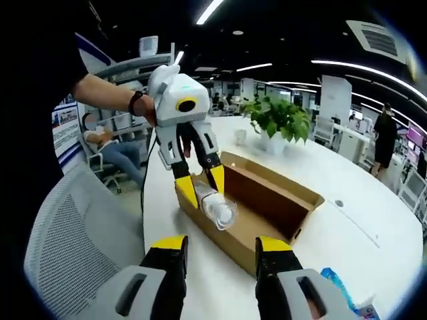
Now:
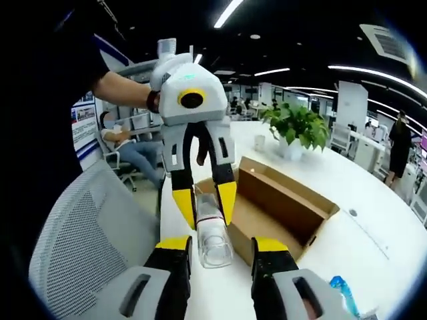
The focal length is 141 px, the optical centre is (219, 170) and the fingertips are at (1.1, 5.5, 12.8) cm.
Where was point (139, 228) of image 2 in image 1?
[124, 230]
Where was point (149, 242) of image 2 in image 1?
[135, 245]
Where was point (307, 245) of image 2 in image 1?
[293, 237]
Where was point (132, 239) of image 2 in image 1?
[118, 242]
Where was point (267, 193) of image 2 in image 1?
[249, 187]
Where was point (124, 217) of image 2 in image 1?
[108, 220]
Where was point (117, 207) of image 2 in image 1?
[101, 209]
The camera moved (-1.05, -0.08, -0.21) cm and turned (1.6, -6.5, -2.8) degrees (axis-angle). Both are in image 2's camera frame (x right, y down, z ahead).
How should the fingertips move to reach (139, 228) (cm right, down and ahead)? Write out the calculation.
Match in image 1: (124, 230)
Lens distortion: too large to triangulate
Estimated depth ≈ 27.2 cm
Right of the camera ≈ -18.9 cm
Down from the camera ≈ 13.5 cm
Offset = (right, down, depth) - fingertips = (-18.9, 13.5, 27.2) - (1.1, 5.5, 12.8) = (-20.0, 8.0, 14.4) cm
Between the fingers? no
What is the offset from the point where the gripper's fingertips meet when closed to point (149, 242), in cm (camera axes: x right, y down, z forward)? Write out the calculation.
Match in image 1: (135, 245)
Lens distortion: too large to triangulate
Estimated depth ≈ 27.5 cm
Right of the camera ≈ -16.9 cm
Down from the camera ≈ 17.1 cm
Offset = (right, down, depth) - fingertips = (-16.9, 17.1, 27.5) - (1.1, 5.5, 12.8) = (-18.0, 11.6, 14.7) cm
Between the fingers? no
